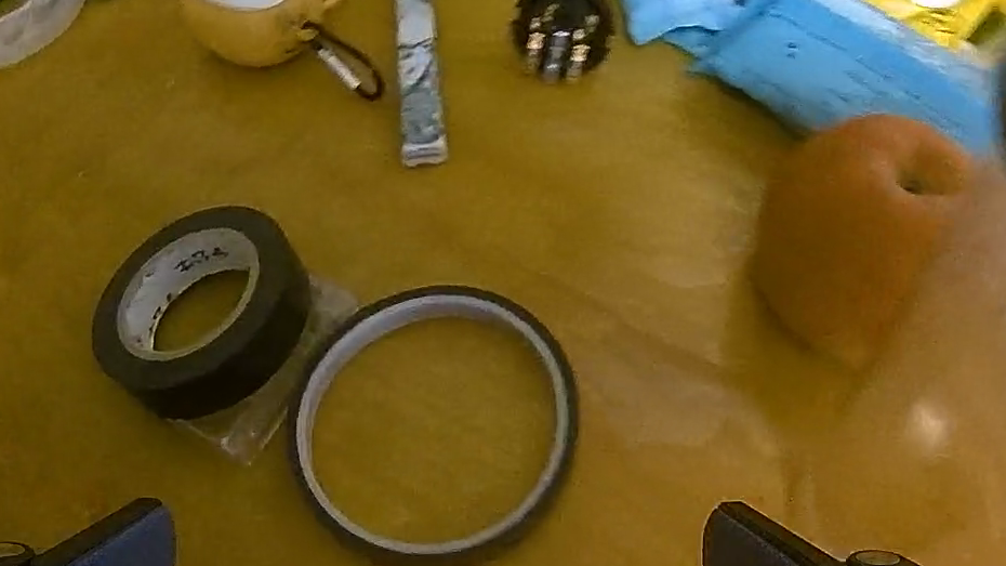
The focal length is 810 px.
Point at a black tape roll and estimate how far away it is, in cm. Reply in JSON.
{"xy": [184, 383], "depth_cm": 22.7}
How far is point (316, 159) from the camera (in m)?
0.31
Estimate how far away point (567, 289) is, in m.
0.27
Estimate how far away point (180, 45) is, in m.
0.35
